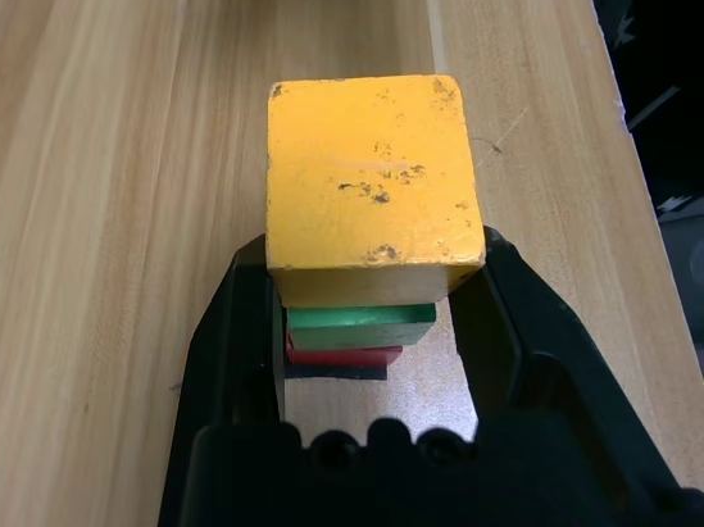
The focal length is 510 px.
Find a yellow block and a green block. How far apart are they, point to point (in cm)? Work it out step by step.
Yellow block: pixel (375, 221), depth ≈ 9.4 cm
Green block: pixel (366, 326), depth ≈ 12.1 cm
Difference in the image plane ≈ 2.5 cm
Depth difference = 12.1 - 9.4 = 2.7 cm
Distance = √(difference in the image plane² + depth difference²) = √(2.5² + 2.7²) = 3.7 cm
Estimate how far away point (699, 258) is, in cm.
33.2
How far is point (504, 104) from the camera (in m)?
0.25
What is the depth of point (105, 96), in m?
0.26
